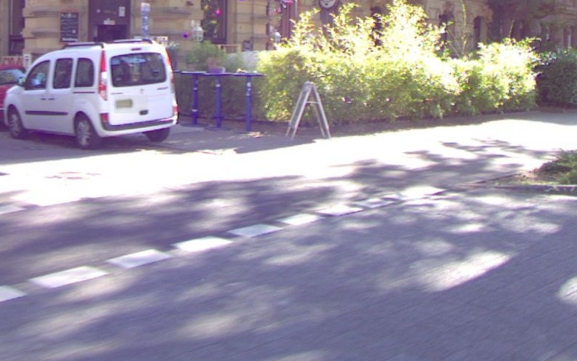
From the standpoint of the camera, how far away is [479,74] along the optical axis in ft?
68.4

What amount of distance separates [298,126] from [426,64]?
5149 millimetres

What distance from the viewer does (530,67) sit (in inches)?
1027

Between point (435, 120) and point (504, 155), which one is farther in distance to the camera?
point (435, 120)

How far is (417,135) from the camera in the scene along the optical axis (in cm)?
1543

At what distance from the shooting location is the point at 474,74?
20.8 meters

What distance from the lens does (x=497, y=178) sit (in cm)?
1057

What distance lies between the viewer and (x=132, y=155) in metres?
10.7

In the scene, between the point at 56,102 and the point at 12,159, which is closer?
the point at 12,159

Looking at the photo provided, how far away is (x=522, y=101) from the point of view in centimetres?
2343

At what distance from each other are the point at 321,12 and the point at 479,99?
6785mm

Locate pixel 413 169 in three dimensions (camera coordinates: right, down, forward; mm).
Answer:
(1622, -170, 10591)

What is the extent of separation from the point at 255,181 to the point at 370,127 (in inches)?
316

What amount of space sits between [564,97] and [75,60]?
59.7 ft

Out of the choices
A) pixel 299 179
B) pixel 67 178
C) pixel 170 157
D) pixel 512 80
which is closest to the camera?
pixel 67 178

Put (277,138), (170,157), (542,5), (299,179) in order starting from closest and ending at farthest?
(299,179), (170,157), (277,138), (542,5)

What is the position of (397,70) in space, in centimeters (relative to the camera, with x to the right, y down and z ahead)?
(246, -246, 1764)

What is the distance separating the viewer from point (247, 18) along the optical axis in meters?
22.1

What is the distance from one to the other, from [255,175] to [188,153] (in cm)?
223

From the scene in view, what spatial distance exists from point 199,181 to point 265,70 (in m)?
6.82

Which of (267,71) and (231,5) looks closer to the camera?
(267,71)

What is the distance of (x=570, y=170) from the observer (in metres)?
10.3

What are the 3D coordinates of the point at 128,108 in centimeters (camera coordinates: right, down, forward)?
(-269, -113, 1218)
